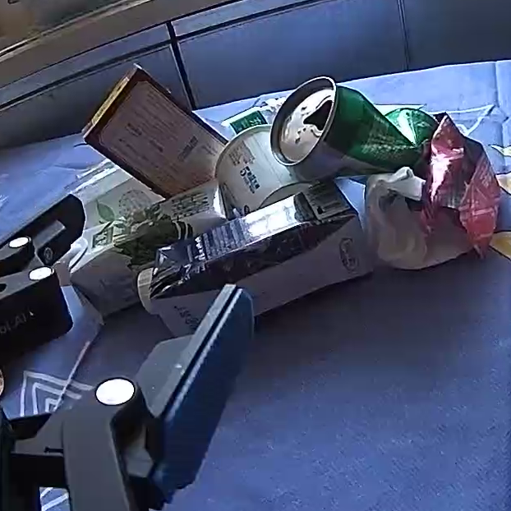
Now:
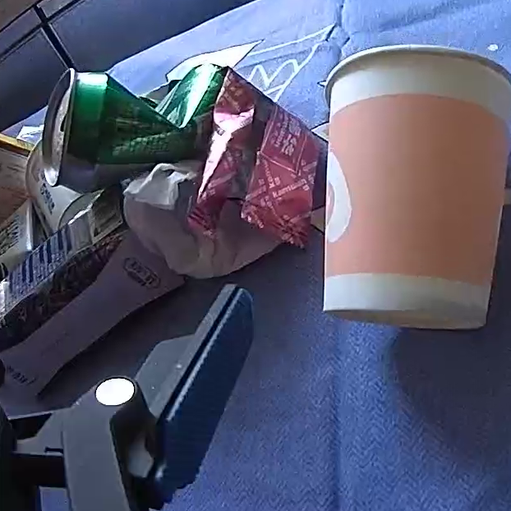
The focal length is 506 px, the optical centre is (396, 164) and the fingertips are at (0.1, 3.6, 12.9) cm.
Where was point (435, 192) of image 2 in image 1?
out of view
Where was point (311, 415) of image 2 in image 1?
[496, 372]
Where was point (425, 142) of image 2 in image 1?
out of view
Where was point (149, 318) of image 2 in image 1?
[327, 296]
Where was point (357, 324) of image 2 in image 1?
out of view
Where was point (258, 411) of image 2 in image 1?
[450, 369]
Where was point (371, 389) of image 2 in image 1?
out of view
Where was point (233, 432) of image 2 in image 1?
[428, 384]
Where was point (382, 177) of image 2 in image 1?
out of view
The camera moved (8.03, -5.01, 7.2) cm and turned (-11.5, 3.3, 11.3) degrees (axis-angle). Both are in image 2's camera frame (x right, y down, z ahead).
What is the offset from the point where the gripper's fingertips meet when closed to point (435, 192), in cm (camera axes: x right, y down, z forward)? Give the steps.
Same point in image 1: out of view, so can't triangulate
Depth ≈ 14.8 cm
Right of the camera = (x - centre x) × depth / focal length = (435 - 396) × 14.8 / 506 = 1.1 cm
Down from the camera = (y - centre y) × depth / focal length = (192 - 164) × 14.8 / 506 = 0.8 cm
From the fingertips = (right, down, depth) - fingertips = (1.1, 0.8, 14.8) - (0.1, 3.6, 12.9) = (1.0, -2.8, 1.9) cm
Would closing now pinch that exact spot? no
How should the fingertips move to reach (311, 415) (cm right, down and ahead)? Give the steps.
Same point in image 1: (496, 372)
Lens distortion: too large to triangulate
Depth ≈ 17.1 cm
Right of the camera ≈ -3.2 cm
Down from the camera ≈ 9.4 cm
From the fingertips = (right, down, depth) - fingertips = (-3.2, 9.4, 17.1) - (0.1, 3.6, 12.9) = (-3.3, 5.8, 4.2) cm
Would closing now pinch that exact spot? no
